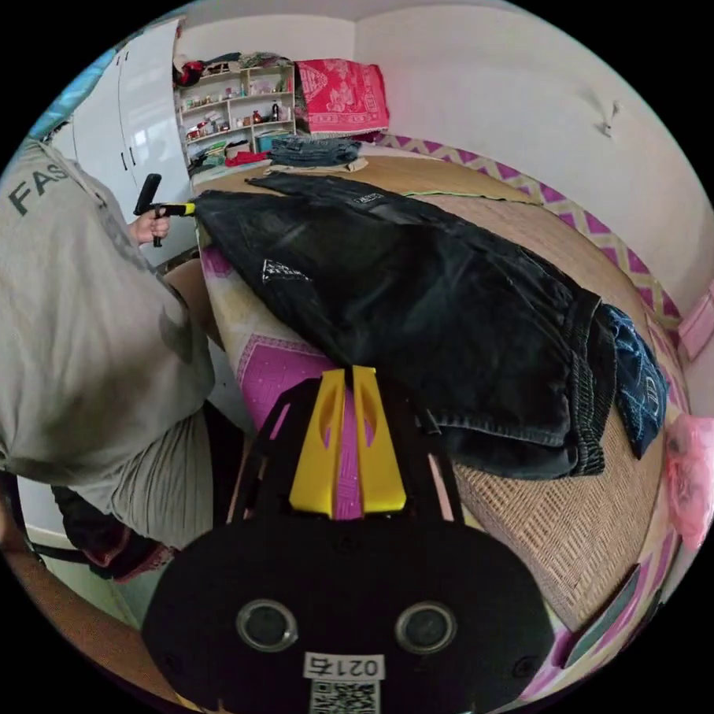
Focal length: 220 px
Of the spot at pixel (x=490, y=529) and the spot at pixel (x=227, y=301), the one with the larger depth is the spot at pixel (x=227, y=301).
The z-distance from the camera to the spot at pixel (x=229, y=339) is 24.9 cm.
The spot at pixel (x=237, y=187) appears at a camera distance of 63.4 cm.
